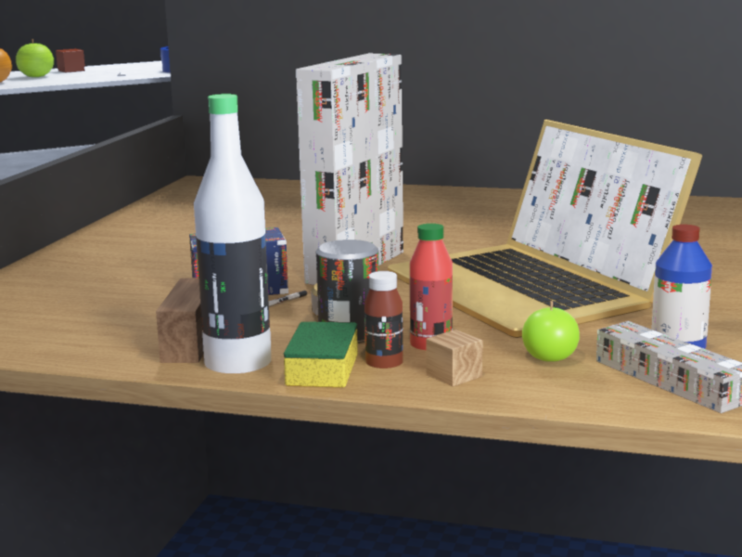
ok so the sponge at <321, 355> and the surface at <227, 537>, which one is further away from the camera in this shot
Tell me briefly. My answer is the surface at <227, 537>.
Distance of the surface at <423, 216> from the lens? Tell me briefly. Somewhere near 191 cm.
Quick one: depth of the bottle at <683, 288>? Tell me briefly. That's 126 cm.
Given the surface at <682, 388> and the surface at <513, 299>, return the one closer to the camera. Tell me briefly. The surface at <682, 388>, by the look of it.
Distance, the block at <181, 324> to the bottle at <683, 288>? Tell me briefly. About 56 cm, straight-line.
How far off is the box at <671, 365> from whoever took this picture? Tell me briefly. The camera is 117 cm from the box at <671, 365>.
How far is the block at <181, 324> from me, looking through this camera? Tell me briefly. Roughly 127 cm from the viewpoint.
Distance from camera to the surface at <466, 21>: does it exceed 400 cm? no
